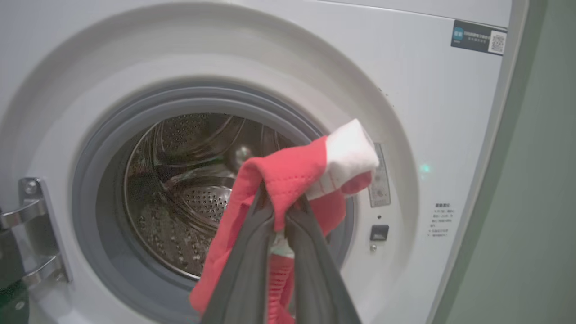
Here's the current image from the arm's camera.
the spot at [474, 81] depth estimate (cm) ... 22.4
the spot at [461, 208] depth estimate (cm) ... 26.3
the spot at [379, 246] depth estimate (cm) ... 28.8
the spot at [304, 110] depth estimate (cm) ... 23.1
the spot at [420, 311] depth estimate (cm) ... 30.7
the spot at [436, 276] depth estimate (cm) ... 29.0
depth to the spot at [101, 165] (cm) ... 22.7
